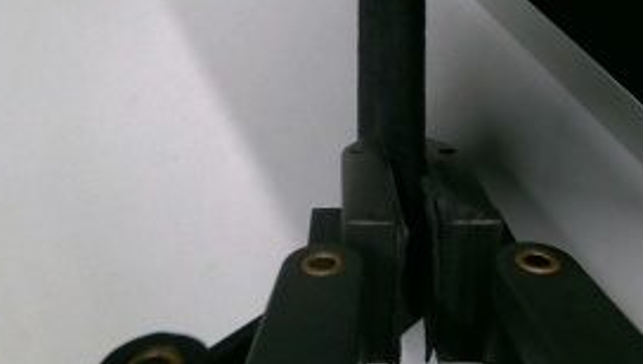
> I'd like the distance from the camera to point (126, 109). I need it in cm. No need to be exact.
It's roughly 19 centimetres from the lens.
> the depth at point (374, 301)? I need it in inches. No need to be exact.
Roughly 3 inches from the viewpoint.
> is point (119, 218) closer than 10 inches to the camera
Yes.
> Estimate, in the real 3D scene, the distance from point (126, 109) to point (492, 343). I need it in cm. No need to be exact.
That's roughly 16 centimetres.
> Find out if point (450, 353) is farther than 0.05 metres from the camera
Yes.
